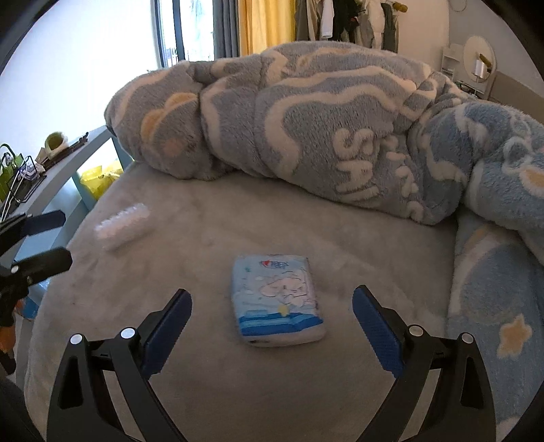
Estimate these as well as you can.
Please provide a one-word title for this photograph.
Sofa
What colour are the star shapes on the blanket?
The star shapes on the blanket are beige.
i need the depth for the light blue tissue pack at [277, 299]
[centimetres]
12.8 cm
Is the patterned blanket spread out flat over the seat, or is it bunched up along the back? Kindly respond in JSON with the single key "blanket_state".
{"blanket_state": "bunched up along the back"}
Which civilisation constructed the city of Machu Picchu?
Machu Picchu was constructed by the Inca civilisation.
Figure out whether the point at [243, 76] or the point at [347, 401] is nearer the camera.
the point at [347, 401]
